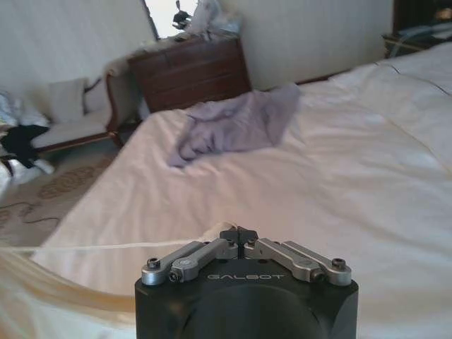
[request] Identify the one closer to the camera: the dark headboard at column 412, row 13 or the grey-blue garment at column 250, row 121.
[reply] the grey-blue garment
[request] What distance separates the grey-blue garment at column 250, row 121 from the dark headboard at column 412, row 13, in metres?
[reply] 2.73 meters
